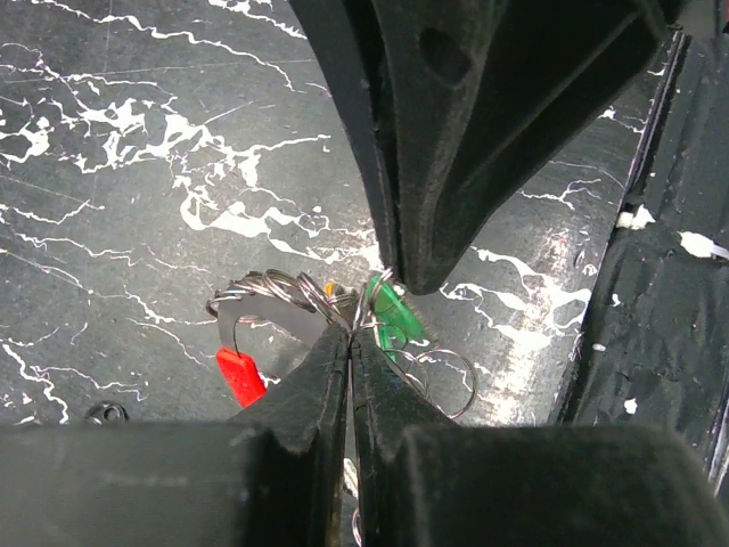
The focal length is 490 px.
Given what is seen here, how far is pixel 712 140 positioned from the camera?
265 mm

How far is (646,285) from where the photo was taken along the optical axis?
0.247 m

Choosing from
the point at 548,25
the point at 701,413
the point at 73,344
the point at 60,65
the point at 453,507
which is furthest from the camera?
the point at 60,65

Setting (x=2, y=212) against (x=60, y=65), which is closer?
(x=2, y=212)

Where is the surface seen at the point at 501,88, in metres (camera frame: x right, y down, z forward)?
(0.026, -0.035, 0.094)

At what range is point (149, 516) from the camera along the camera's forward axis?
1.15 inches

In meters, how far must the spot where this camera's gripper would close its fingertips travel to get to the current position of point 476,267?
0.120

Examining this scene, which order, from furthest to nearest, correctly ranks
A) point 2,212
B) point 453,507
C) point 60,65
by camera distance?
point 60,65 → point 2,212 → point 453,507

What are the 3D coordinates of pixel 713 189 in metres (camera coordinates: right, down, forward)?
(0.182, -0.044, 0.258)

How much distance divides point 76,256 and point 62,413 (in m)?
0.081

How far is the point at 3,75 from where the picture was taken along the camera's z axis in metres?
0.294

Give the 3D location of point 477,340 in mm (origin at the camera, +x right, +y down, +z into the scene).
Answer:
(55, 33, 241)

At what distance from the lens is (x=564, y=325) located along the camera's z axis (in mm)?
241

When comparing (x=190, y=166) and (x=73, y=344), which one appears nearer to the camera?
(x=73, y=344)

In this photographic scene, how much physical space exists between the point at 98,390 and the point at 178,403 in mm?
42

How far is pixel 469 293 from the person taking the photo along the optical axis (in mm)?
247

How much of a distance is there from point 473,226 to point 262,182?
16.8 centimetres

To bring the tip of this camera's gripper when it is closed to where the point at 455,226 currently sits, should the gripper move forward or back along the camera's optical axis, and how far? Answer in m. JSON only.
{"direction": "back", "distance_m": 0.031}

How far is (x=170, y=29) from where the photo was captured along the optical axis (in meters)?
0.297

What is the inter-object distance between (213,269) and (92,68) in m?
0.152

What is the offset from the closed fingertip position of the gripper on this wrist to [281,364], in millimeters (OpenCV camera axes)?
(-36, 25, 93)

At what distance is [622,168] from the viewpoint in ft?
0.856

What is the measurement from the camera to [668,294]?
24.5cm

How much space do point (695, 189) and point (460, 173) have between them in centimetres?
22.0

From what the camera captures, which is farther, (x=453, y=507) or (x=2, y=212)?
(x=2, y=212)

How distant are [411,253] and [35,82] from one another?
29.5cm

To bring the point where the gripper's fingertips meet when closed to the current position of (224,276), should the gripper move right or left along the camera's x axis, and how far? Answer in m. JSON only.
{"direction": "left", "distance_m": 0.068}
